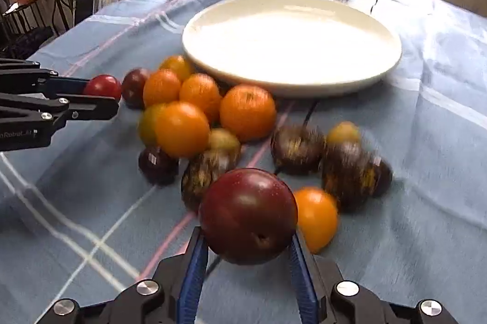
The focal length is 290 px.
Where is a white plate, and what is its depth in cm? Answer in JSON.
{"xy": [289, 45], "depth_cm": 32.3}
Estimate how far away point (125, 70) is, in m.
0.317
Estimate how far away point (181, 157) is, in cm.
18.8
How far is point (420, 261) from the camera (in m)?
0.152
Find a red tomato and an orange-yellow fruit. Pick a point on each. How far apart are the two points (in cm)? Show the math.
Red tomato: pixel (104, 85), depth ≈ 19.5 cm
Orange-yellow fruit: pixel (181, 126), depth ≈ 17.9 cm
Difference across the image ≈ 7.8 cm
Depth difference = 19.5 - 17.9 = 1.6 cm
Straight-line distance = √(difference across the image² + depth difference²) = √(7.8² + 1.6²) = 8.0 cm
